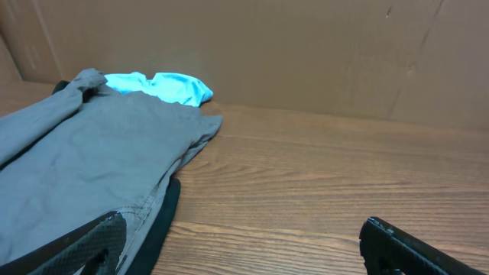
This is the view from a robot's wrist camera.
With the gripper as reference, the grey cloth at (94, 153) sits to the left.
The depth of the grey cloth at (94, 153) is thirty-one centimetres.
